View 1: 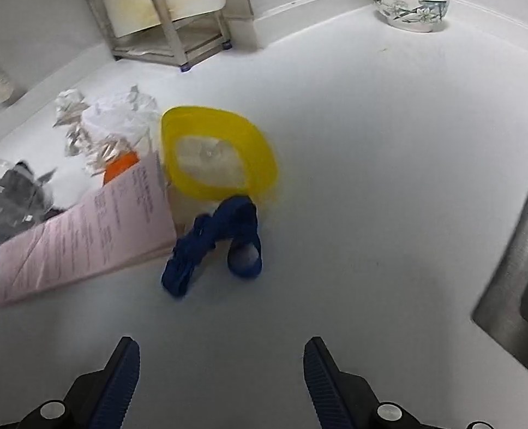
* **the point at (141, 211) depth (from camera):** 18.3 centimeters
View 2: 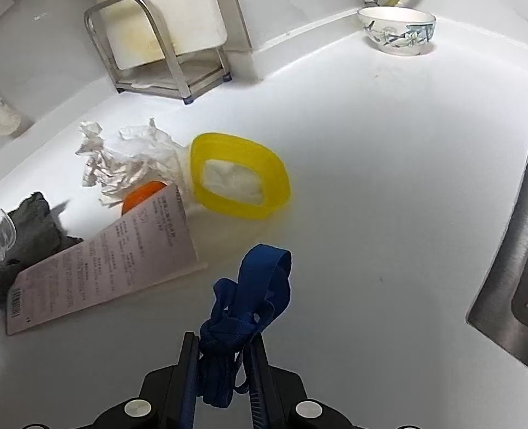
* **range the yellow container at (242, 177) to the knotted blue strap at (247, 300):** 17.2 centimeters
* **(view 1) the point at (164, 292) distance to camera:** 17.7 centimeters
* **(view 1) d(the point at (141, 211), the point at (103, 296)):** 5.8 centimeters
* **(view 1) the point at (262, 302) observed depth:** 16.5 centimeters
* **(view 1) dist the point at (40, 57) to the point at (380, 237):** 54.1 centimeters
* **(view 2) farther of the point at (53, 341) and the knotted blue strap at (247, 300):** the point at (53, 341)
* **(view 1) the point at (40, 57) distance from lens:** 40.6 centimeters
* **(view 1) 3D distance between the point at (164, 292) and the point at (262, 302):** 5.7 centimeters
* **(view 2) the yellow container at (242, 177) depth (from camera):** 27.6 centimeters
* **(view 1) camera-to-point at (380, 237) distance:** 18.0 centimeters
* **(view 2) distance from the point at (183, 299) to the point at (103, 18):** 47.8 centimeters
